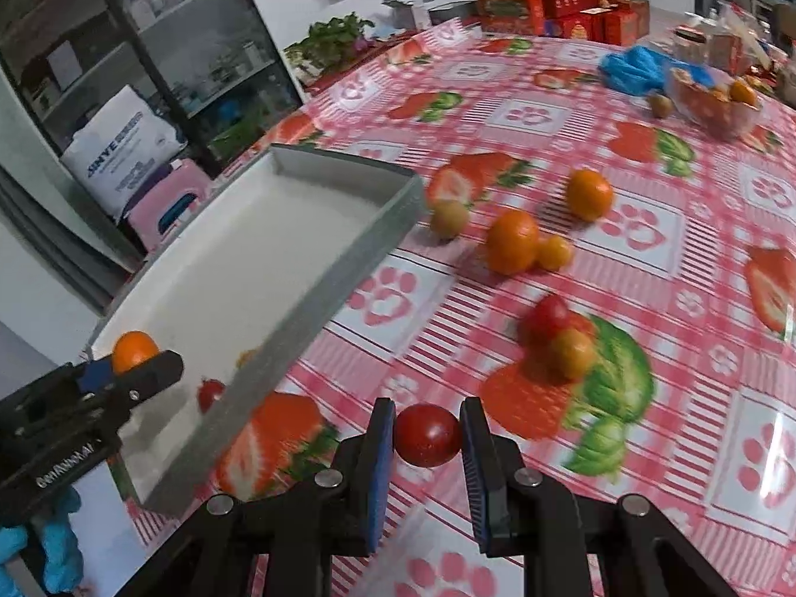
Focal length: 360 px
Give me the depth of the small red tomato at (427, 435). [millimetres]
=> That's 107 mm.
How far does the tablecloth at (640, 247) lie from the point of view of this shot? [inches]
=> Estimated at 8 in.
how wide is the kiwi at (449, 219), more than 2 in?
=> No.
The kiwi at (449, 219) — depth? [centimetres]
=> It's roughly 23 cm from the lens.
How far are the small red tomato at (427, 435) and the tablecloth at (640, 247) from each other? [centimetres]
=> I get 19 cm.
